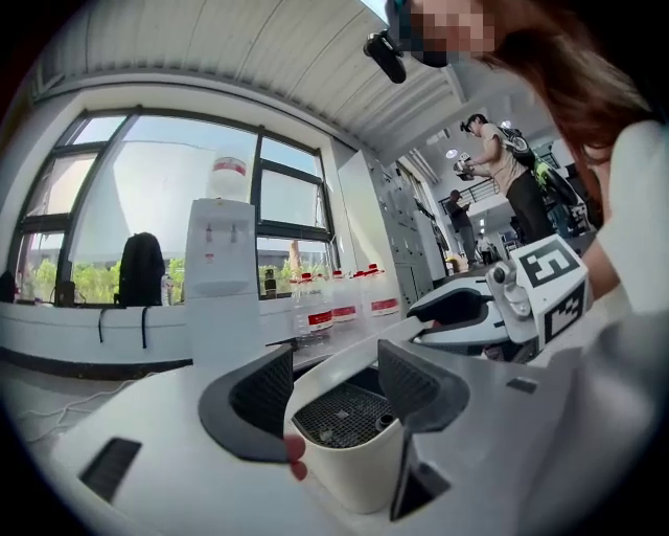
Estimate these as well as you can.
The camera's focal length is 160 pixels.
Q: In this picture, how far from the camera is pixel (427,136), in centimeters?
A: approximately 205cm
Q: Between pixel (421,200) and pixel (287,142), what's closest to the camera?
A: pixel (287,142)
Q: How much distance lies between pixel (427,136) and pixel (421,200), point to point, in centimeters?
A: approximately 429cm
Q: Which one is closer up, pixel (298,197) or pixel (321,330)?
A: pixel (321,330)
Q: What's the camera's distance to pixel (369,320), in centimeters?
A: approximately 102cm
